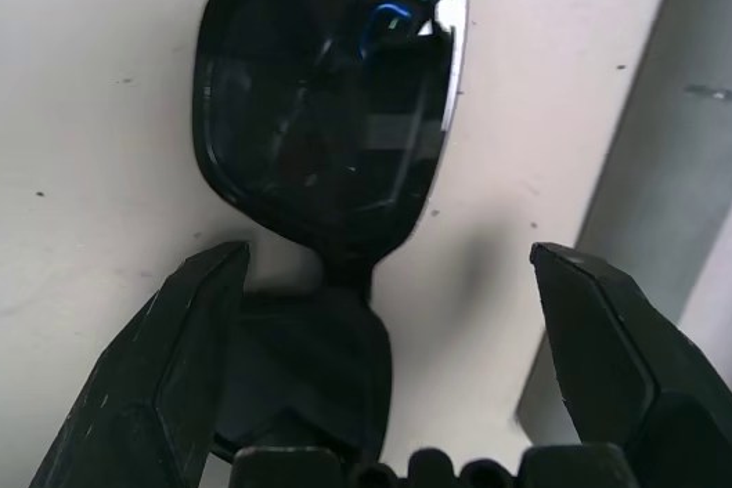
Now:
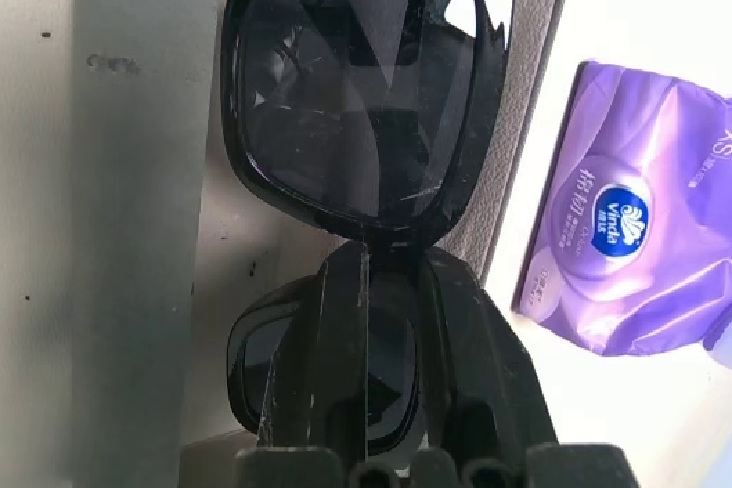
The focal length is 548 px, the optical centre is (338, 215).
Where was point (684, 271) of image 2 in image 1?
out of view
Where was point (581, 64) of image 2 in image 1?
out of view
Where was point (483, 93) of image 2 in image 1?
moved
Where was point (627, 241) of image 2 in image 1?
out of view
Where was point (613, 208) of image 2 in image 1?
out of view
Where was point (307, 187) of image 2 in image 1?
moved
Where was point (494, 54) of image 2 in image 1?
moved
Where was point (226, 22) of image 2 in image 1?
on the gripper
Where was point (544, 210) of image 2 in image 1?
out of view
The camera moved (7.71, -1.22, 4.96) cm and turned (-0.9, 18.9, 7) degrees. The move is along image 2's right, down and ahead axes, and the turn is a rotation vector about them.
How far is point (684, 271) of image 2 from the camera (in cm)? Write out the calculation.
Same point in image 1: out of view, so can't triangulate
Depth ≈ 21.0 cm
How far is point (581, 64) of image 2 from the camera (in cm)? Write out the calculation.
Same point in image 1: out of view, so can't triangulate
Depth ≈ 21.9 cm
